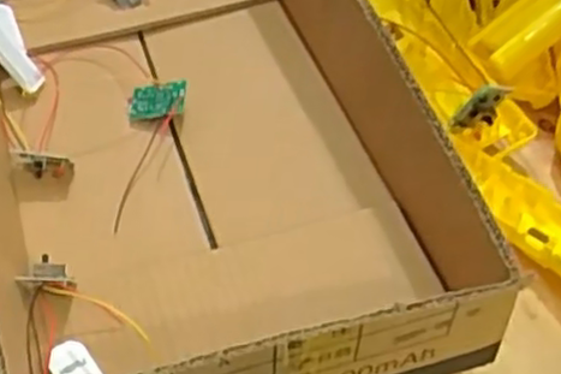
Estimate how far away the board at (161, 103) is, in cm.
51.5
